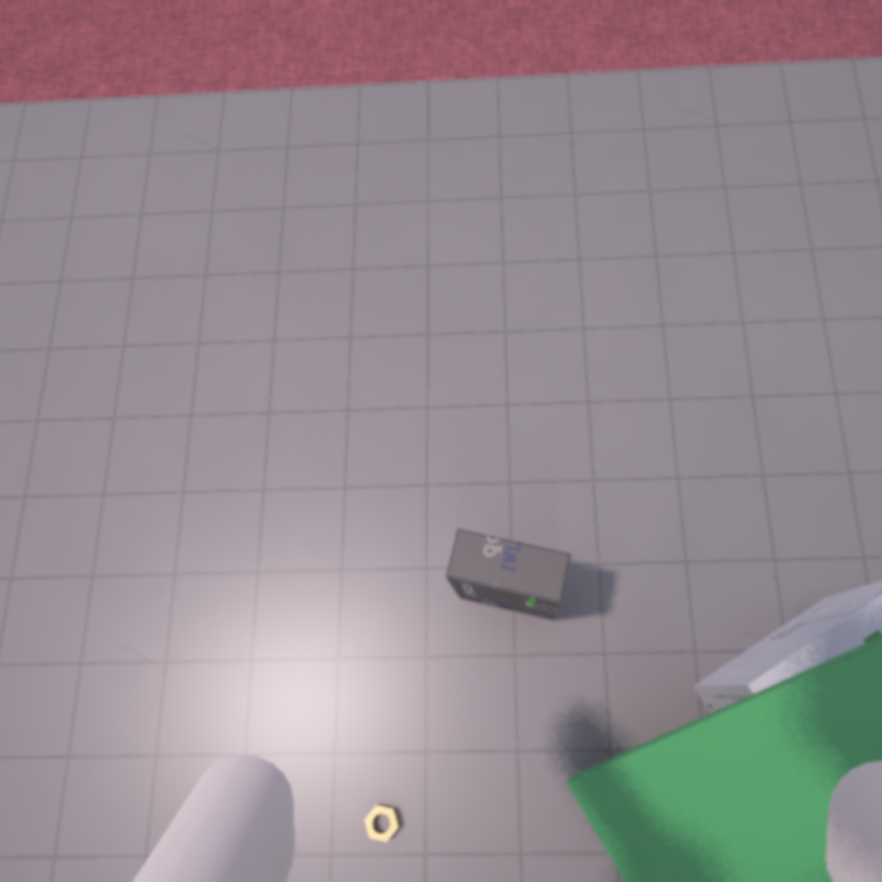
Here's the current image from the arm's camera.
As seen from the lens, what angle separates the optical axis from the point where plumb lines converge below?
19°.

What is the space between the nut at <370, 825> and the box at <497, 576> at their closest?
0.072 metres.

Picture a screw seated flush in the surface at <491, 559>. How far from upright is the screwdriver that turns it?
0°.

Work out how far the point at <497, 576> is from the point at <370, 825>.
0.101 metres.

